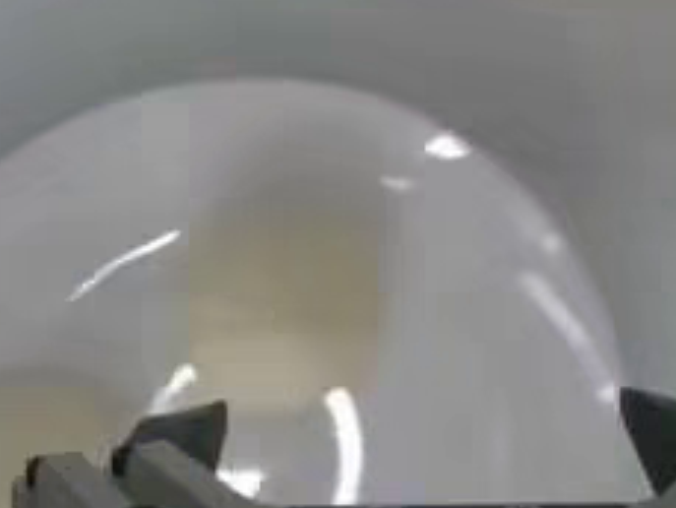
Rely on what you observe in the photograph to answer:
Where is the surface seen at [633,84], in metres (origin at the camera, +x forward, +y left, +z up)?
(0.421, -0.131, 0.075)

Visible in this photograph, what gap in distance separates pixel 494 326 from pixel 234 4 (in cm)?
16.7

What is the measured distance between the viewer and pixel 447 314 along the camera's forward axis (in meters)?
0.40

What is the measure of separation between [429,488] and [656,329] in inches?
4.95

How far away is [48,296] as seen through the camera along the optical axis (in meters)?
0.36

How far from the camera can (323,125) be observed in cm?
36.4

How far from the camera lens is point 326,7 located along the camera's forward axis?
386 millimetres

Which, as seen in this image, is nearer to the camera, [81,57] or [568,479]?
[81,57]

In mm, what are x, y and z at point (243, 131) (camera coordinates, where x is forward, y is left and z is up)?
(361, 35, 46)

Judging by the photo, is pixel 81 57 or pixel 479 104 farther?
pixel 479 104

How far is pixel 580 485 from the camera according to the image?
16.19 inches

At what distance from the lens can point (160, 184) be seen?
1.195 feet

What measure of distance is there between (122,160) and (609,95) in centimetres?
21.0

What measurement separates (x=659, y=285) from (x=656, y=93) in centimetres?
8.6

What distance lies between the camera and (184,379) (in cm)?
38.4

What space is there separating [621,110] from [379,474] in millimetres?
188

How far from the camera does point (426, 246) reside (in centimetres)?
39.2

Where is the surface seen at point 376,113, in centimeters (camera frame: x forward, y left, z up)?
(36.6, -1.5, 5.3)

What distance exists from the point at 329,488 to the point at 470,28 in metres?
0.20

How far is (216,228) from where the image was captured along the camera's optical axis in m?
0.38
